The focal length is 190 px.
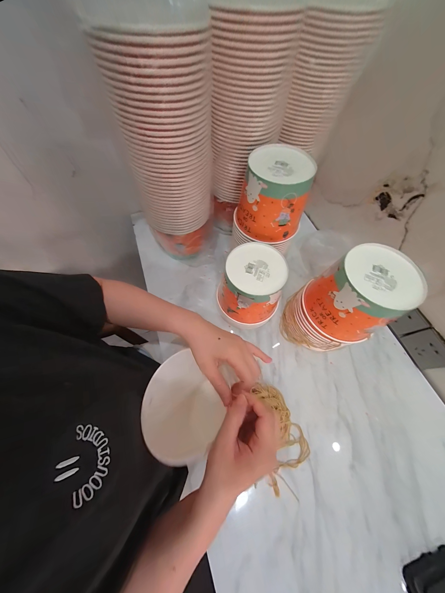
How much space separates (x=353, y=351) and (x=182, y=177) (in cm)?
64.2

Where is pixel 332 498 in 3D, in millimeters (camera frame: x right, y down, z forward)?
(215, 396, 381)

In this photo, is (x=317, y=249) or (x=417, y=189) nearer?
(x=417, y=189)

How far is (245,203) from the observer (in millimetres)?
409

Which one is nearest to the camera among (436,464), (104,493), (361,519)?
(104,493)

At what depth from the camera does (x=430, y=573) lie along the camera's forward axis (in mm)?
330

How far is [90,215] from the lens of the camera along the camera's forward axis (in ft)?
2.241

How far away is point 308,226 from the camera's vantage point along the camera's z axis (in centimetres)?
71.7

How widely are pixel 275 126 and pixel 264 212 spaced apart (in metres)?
0.200

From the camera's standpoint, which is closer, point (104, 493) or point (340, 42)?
point (104, 493)

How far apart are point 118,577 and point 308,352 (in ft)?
1.538

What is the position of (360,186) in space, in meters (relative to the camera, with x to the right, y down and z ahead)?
(0.407, -0.326, 0.575)

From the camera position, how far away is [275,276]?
1.299ft

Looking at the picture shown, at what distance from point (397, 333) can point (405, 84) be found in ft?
1.856

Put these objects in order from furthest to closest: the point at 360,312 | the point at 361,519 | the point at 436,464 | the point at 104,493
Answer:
the point at 436,464 → the point at 361,519 → the point at 360,312 → the point at 104,493

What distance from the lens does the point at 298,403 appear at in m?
0.458

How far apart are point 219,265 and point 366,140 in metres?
0.507

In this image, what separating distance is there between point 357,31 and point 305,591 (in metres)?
0.960

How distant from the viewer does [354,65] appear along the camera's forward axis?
1.222ft

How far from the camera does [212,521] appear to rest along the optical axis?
22.2 centimetres

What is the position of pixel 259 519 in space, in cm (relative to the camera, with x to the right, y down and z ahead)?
(7.0, 41.7, 36.3)

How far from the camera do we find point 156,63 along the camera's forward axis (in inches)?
9.34

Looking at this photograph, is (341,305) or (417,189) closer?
(341,305)
